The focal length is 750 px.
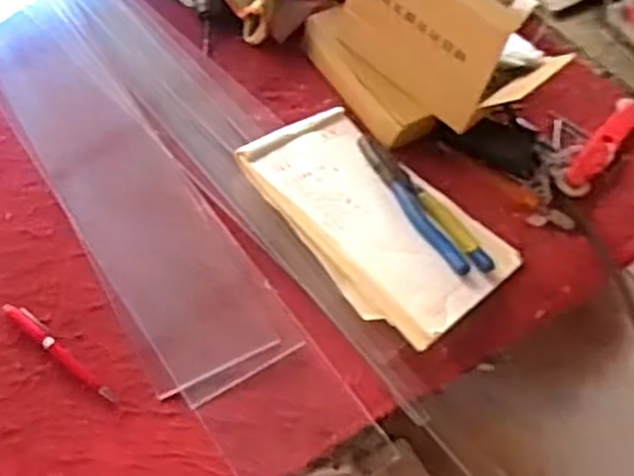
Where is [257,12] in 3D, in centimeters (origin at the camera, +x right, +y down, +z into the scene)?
(-7.4, -27.2, 90.7)

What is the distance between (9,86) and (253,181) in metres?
0.313

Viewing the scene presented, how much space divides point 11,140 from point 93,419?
32.9 cm

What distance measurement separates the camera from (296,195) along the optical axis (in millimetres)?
773

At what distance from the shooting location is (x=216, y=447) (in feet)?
2.146

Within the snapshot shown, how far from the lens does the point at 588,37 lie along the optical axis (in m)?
2.490

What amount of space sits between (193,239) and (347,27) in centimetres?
31.1

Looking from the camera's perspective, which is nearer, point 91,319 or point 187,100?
point 91,319

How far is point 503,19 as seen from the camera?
76.1cm

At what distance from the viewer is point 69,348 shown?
669mm

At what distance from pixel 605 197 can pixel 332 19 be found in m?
0.350

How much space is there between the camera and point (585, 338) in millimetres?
1921

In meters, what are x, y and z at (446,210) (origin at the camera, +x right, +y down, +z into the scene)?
(0.125, -0.030, 0.840)

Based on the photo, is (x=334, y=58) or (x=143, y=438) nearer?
(x=143, y=438)

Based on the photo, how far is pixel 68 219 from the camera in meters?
0.748

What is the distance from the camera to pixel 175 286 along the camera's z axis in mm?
735

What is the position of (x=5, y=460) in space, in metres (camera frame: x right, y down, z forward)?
(-0.263, 0.191, 0.611)

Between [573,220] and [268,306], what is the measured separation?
0.346 meters

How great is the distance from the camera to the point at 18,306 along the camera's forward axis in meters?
0.683

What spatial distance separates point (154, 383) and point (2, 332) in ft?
0.496
